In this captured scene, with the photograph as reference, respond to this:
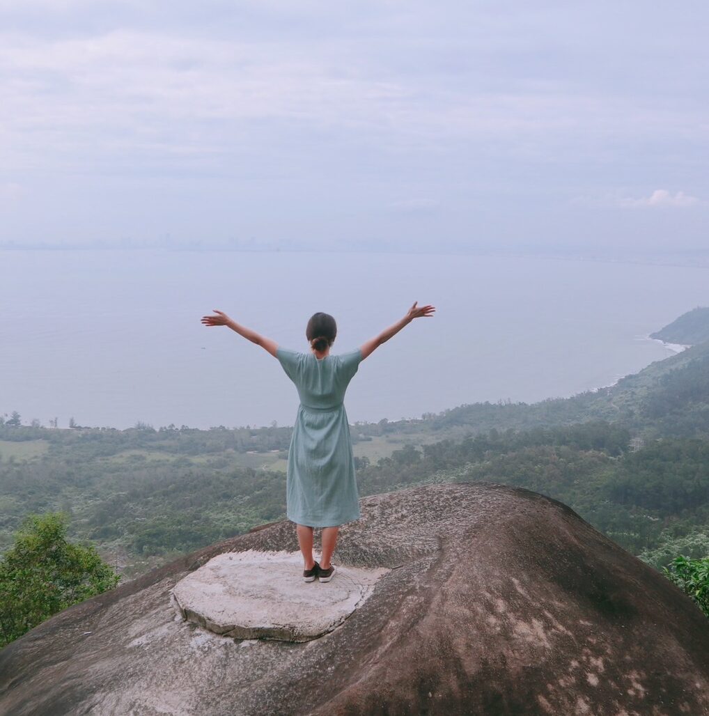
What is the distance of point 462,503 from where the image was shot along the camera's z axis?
812 cm

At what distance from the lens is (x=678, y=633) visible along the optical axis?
6.25 m

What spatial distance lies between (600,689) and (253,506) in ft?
163

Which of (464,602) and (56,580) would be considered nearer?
(464,602)

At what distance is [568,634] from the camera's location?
576 cm

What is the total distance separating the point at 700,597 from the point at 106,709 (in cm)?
679

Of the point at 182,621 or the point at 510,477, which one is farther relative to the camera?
the point at 510,477

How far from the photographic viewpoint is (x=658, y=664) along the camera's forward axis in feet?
18.7

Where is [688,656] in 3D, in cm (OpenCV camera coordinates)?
(270, 241, 595)

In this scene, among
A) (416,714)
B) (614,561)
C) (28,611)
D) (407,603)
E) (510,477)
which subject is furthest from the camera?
(510,477)

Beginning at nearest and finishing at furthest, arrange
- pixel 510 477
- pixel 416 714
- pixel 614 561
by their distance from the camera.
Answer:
pixel 416 714, pixel 614 561, pixel 510 477

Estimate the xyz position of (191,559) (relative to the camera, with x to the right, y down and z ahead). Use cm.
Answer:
(-184, 227, 830)

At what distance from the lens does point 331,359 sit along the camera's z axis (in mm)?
6398

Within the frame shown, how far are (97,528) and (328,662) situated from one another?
2012 inches

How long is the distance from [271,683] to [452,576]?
66.9 inches

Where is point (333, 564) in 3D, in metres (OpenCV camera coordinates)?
(-0.21, 2.04, 7.27)

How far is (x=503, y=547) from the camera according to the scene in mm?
6711

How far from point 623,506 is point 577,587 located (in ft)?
130

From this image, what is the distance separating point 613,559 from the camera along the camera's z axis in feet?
24.1

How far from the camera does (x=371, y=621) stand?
5.96 m

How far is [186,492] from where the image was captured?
208 feet

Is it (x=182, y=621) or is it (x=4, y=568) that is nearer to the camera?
(x=182, y=621)

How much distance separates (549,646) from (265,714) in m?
2.18
